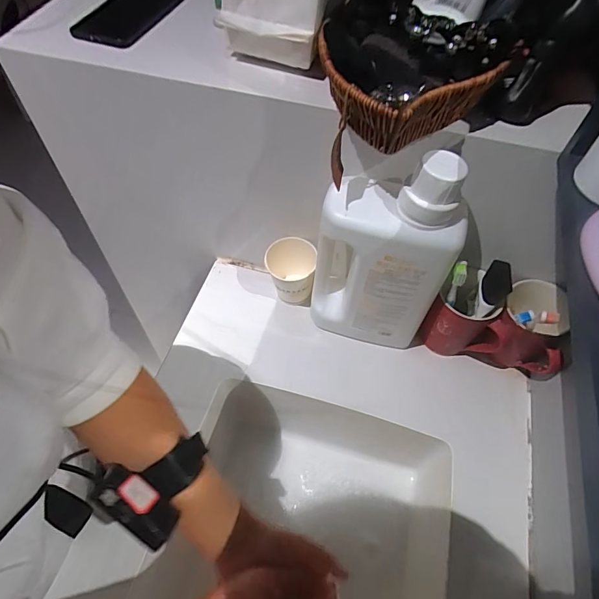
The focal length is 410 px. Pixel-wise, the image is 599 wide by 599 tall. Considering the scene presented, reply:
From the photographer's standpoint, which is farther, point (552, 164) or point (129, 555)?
point (129, 555)

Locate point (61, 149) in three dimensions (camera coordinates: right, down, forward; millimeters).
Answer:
(-336, -210, 583)

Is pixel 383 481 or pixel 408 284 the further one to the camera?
pixel 383 481

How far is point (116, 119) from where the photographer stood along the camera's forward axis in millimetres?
524

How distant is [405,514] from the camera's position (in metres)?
0.573

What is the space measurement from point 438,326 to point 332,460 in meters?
0.253

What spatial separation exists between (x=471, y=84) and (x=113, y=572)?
63.4cm

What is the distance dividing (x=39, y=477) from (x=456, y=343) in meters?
0.503

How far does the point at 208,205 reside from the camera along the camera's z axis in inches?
23.70

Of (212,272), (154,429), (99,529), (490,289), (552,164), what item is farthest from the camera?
(212,272)

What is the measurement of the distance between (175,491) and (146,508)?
0.130 ft

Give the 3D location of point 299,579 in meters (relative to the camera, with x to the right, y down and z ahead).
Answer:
(0.000, 0.270, 0.390)

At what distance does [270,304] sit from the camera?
0.654 meters

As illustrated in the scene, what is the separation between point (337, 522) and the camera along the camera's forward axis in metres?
0.570

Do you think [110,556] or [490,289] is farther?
[490,289]

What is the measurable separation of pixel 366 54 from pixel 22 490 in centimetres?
45.2

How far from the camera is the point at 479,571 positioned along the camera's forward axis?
17.72 inches

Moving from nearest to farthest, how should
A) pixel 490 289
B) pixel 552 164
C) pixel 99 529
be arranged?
pixel 552 164 < pixel 99 529 < pixel 490 289

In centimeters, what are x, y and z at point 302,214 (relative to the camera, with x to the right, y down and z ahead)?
(0.3, -11.6, 57.7)

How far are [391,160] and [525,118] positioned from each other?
0.133m

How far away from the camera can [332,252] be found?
611 mm

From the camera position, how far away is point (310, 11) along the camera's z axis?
1.397 ft

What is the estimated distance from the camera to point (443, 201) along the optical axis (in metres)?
0.413
